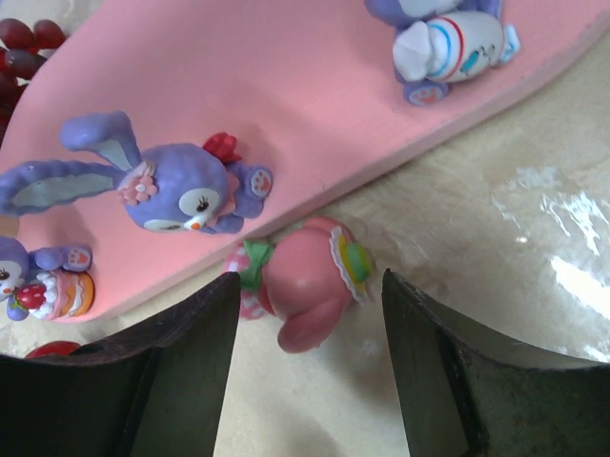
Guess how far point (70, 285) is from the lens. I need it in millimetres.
roughly 192 mm

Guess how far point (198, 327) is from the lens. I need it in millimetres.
roughly 97 mm

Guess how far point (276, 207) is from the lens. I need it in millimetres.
roughly 158 mm

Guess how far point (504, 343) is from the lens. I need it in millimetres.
roughly 77 mm

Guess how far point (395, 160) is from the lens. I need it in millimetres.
roughly 146 mm

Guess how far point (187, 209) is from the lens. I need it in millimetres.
roughly 125 mm

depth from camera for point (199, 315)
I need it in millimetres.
roughly 98 mm

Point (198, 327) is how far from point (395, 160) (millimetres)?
roughly 95 mm

